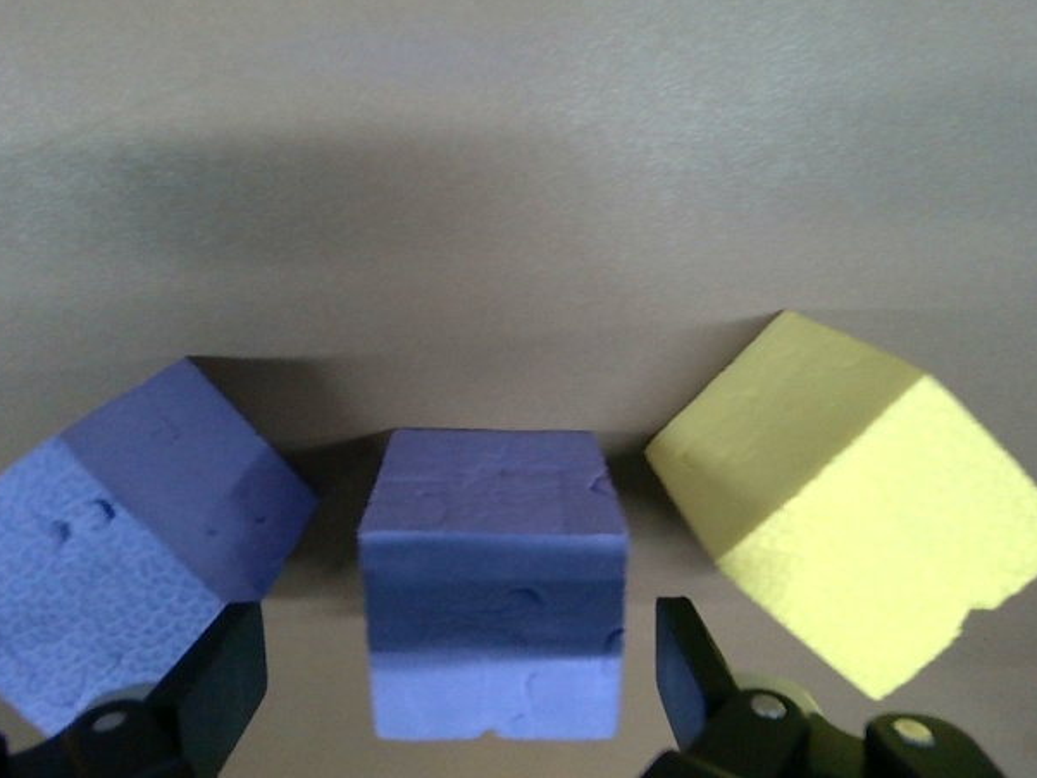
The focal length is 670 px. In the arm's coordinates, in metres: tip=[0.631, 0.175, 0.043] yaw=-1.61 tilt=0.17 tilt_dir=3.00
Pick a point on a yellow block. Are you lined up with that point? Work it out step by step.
Yellow block: pixel (848, 493)
Where the gripper would land: (461, 610)
Gap right in the image ≈ 0.081 m
Gap up in the image ≈ 0.040 m
Image right, in the arm's axes = (cos(yaw), sin(yaw)) = (cos(-1.61), sin(-1.61)) = (-0.039, -0.999)
Image up, in the arm's axes = (-sin(yaw), cos(yaw)) = (0.999, -0.039)
Move = gap right × image right + gap up × image up = 0.081 × (-0.039, -0.999) + 0.040 × (0.999, -0.039) = (0.037, -0.082) m
New position = tip + move = (0.631, 0.175) + (0.037, -0.082) = (0.668, 0.093) m
Distance to move = √(0.037² + (-0.082)²) = 0.090 m
Lined up (within 0.02 m)? 0.090 ≥ 0.02, so no
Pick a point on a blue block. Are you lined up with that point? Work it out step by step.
Blue block: pixel (495, 532)
Where the gripper would land: (461, 610)
Gap right in the image ≈ 0.009 m
Gap up in the image ≈ 0.027 m
Image right, in the arm's axes = (cos(yaw), sin(yaw)) = (cos(-1.61), sin(-1.61)) = (-0.039, -0.999)
Image up, in the arm's axes = (-sin(yaw), cos(yaw)) = (0.999, -0.039)
Move = gap right × image right + gap up × image up = 0.009 × (-0.039, -0.999) + 0.027 × (0.999, -0.039) = (0.027, -0.010) m
New position = tip + move = (0.631, 0.175) + (0.027, -0.010) = (0.658, 0.165) m
Distance to move = √(0.027² + (-0.010)²) = 0.029 m
Lined up (within 0.02 m)? 0.029 ≥ 0.02, so no
